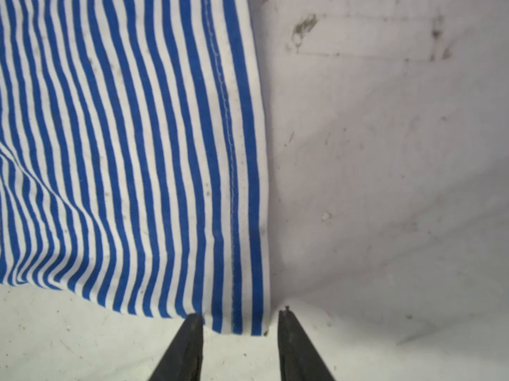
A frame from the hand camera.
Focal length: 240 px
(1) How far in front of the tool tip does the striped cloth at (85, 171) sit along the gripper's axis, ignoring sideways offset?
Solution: 5.3 cm
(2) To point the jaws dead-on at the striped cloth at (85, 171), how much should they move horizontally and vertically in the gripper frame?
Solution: left 8.2 cm; up 4.1 cm
